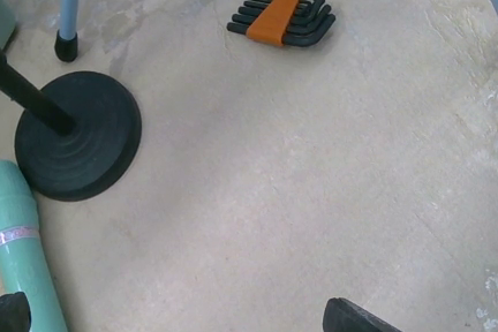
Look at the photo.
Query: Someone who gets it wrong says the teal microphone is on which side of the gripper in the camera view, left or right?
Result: right
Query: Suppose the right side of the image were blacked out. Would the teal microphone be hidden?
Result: no
